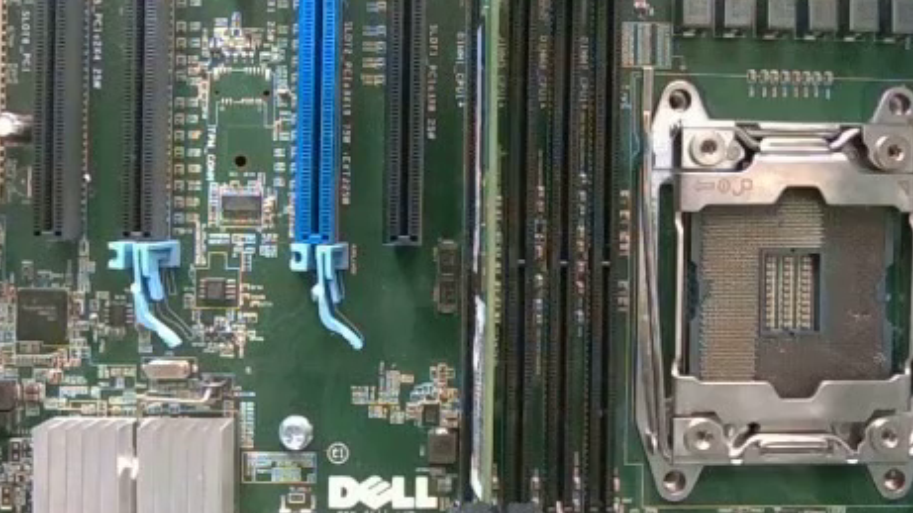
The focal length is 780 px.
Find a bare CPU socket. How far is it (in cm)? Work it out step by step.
Pixel: (793, 278)
Opposite edges: (790, 123), (790, 464)
Size in pixels = 464 - 123 = 341 px
True size ≈ 8.5 cm
Depth = focal length × true size / size in pixels = 780 × 8.5 / 341 = 19.4 cm
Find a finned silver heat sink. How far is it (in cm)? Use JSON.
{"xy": [137, 508], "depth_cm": 18.2}
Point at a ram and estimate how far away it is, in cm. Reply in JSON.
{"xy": [478, 250], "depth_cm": 18.0}
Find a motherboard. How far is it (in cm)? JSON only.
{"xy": [424, 407], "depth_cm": 19.3}
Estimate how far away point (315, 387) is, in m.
0.193
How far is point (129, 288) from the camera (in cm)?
19.1
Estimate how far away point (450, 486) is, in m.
0.194
